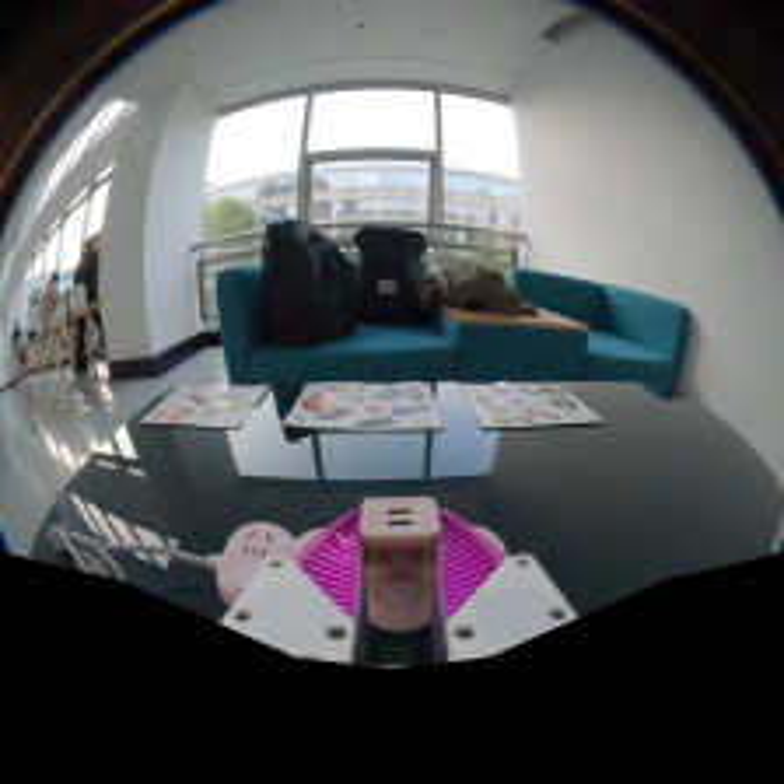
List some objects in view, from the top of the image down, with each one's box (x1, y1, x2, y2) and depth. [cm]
- black backpack: [262, 220, 357, 346], 82.7 cm
- black backpack: [354, 228, 427, 322], 118.7 cm
- brown bag: [441, 259, 539, 315], 90.2 cm
- teal sofa: [217, 266, 455, 385], 85.2 cm
- teal sofa: [508, 270, 690, 399], 117.9 cm
- wooden side table: [441, 304, 588, 382], 84.2 cm
- white sticker sheet: [284, 382, 444, 430], 45.4 cm
- white sticker sheet: [462, 382, 602, 427], 45.7 cm
- white sticker sheet: [140, 385, 270, 427], 44.4 cm
- pink power strip: [217, 522, 294, 606], 17.5 cm

